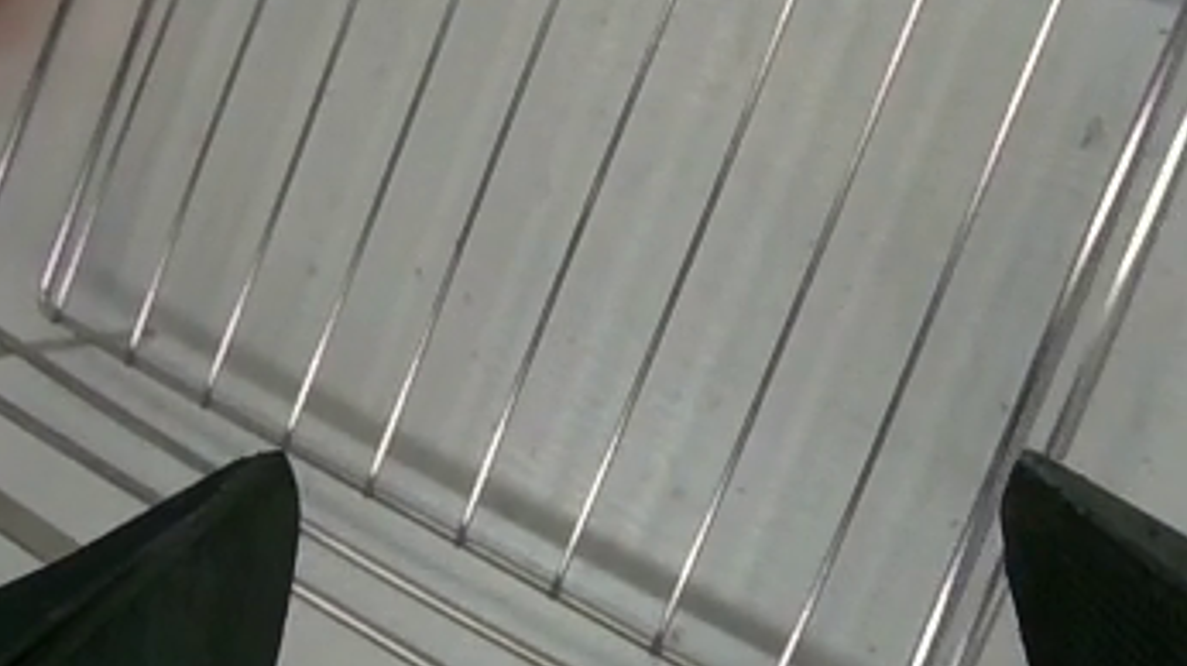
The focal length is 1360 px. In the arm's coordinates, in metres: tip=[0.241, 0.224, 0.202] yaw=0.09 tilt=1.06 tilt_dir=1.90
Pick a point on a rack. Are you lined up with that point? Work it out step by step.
Rack: pixel (598, 63)
Where the gripper would land, going straight down: (956, 463)
Gap right in the picture ~ -0.093 m
Gap up in the picture ~ 0.108 m
Picture right, in the arm's axes = (cos(yaw), sin(yaw)) = (cos(0.09), sin(0.09)) = (0.996, 0.090)
Picture up, in the arm's axes = (-sin(yaw), cos(yaw)) = (-0.090, 0.996)
Move = gap right * picture right + gap up * picture up = -0.093 * (0.996, 0.090) + 0.108 * (-0.090, 0.996) = (-0.102, 0.099) m
New position = tip + move = (0.241, 0.224) + (-0.102, 0.099) = (0.139, 0.323) m
Distance to move = sqrt((-0.102)**2 + 0.099**2) = 0.142 m
Lined up (within 0.02 m)? 0.142 >= 0.02, so no
